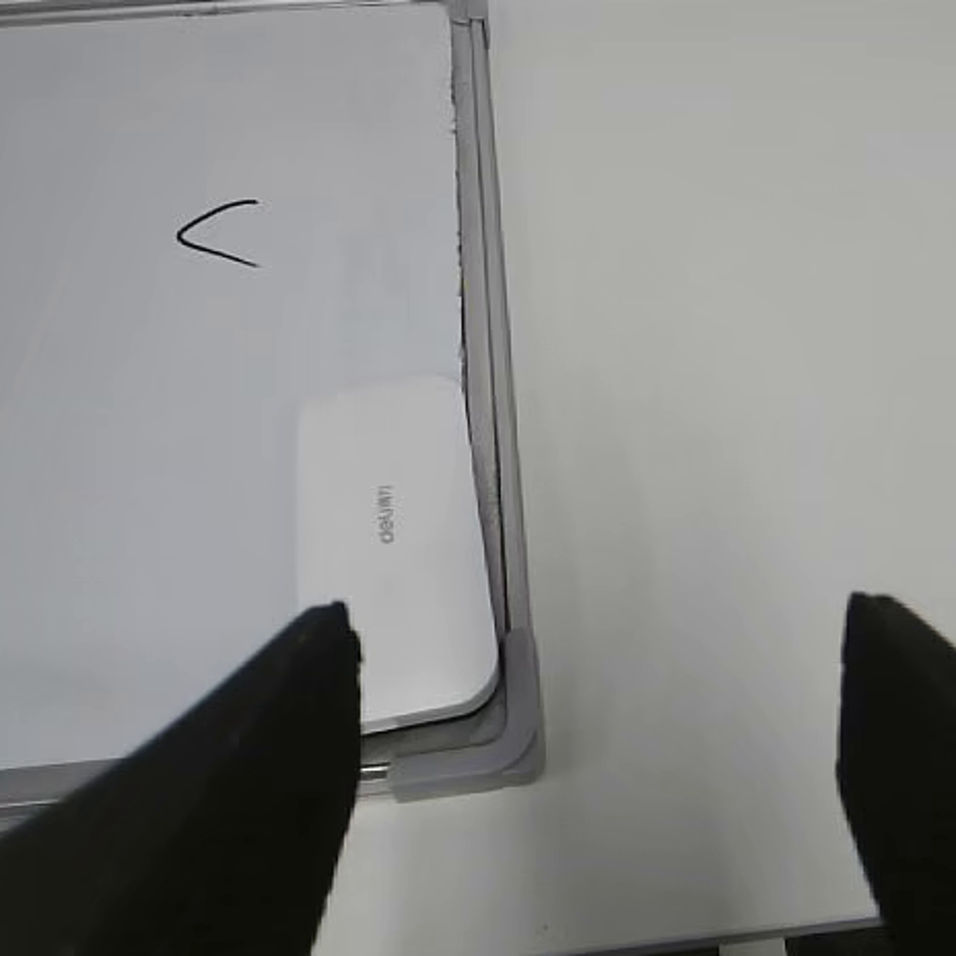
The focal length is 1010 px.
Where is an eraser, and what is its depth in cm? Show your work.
Position in the image: (398, 553)
Edge pixels: (297, 567), (480, 542)
Size in pixels = sqrt((480 - 297)^2 + (567 - 542)^2) = 185 px
Real size: about 6.1 cm
Depth = focal length * real size / size in pixels = 1010 * 6.1 / 185 = 33.3 cm
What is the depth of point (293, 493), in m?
0.373
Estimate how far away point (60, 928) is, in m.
0.062
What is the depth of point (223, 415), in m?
0.397
